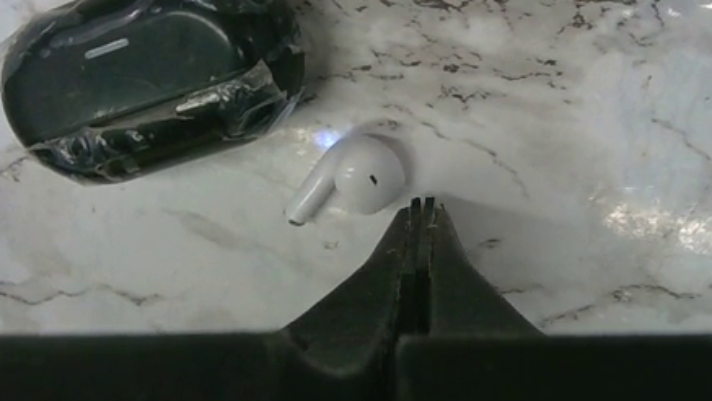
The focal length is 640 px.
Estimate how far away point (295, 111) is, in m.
0.150
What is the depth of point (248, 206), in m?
0.158
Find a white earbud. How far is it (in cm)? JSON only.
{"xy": [360, 167], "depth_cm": 14.8}
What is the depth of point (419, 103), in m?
0.147
